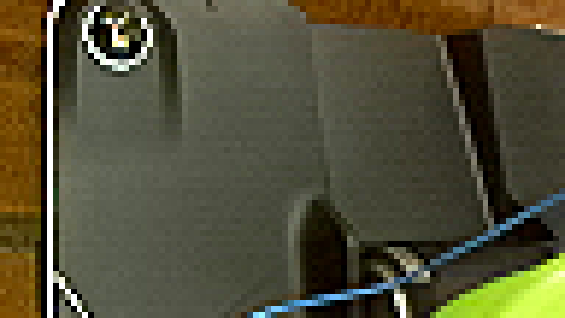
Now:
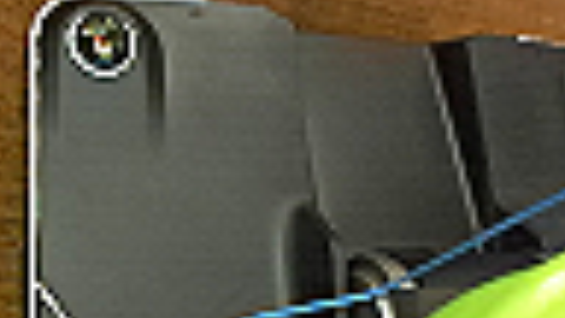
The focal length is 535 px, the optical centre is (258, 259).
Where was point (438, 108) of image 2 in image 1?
[450, 98]
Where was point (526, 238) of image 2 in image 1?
[540, 231]
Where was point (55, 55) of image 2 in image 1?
[73, 49]
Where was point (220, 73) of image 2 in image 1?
[235, 65]
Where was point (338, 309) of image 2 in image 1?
[349, 303]
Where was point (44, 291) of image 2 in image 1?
[61, 283]
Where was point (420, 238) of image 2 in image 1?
[433, 231]
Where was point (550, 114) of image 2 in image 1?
[564, 106]
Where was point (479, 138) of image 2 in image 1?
[493, 130]
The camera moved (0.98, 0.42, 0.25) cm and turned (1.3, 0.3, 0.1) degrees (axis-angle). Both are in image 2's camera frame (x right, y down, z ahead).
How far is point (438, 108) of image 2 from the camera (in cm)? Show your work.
Match in image 1: (450, 98)
Lens distortion: small
Corrected for the turn = (450, 98) rotated by (-1.3, -0.3, -0.1) degrees = (445, 111)
Shift in x = 445 − 438 = 7 px, too small to triangulate
Estimated depth ≈ 56.5 cm
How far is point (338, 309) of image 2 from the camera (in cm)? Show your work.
Match in image 1: (349, 303)
Lens distortion: small
Corrected for the turn = (349, 303) rotated by (-1.3, -0.3, -0.1) degrees = (346, 315)
Shift in x = 346 − 338 = 8 px, too small to triangulate
Estimated depth ≈ 39.3 cm
